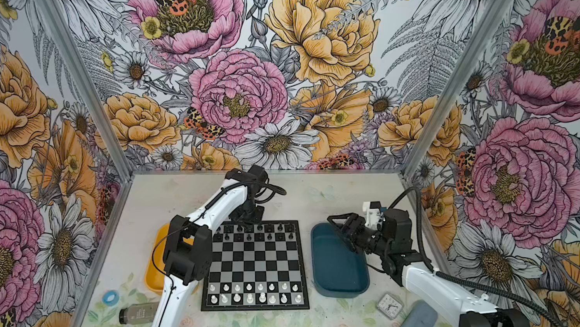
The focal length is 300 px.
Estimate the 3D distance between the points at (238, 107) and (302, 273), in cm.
60.4
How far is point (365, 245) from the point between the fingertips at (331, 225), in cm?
13.2
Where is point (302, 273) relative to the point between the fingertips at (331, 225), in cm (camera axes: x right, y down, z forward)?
-7.7, 15.6, 5.9
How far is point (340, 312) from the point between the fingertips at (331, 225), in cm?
25.9
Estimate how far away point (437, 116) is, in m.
1.047
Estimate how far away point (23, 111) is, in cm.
71.8
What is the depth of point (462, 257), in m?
0.962
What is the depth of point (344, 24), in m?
0.849
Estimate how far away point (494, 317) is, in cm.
46.1
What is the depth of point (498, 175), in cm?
81.6
